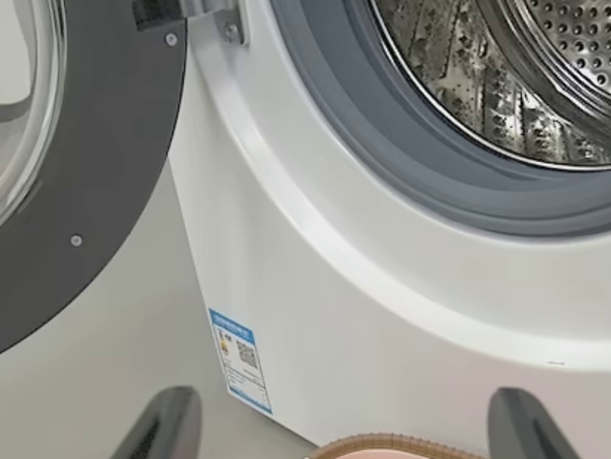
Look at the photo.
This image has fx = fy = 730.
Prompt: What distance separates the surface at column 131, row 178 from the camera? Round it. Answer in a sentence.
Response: In camera coordinates, the surface at column 131, row 178 has a depth of 54 centimeters.

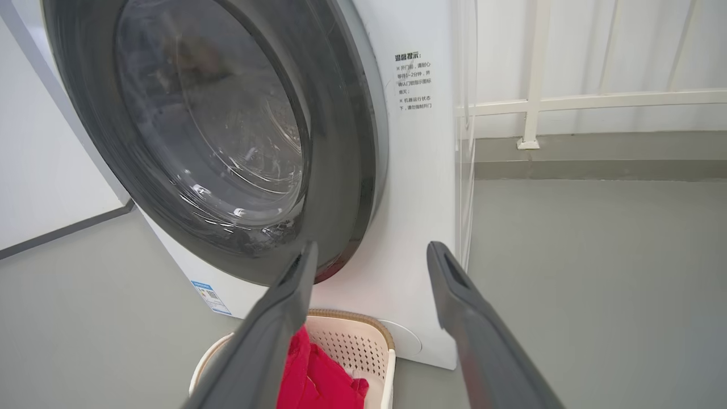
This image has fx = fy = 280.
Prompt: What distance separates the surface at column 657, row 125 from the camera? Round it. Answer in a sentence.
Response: In camera coordinates, the surface at column 657, row 125 has a depth of 101 centimeters.

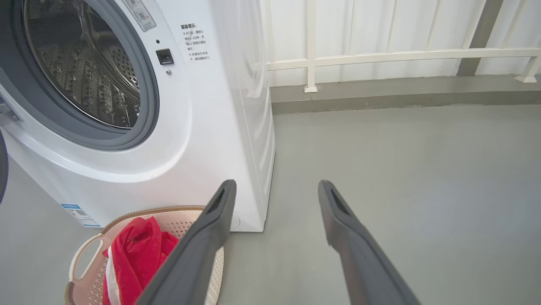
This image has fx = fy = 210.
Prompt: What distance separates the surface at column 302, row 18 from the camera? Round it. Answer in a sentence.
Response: In camera coordinates, the surface at column 302, row 18 has a depth of 109 centimeters.

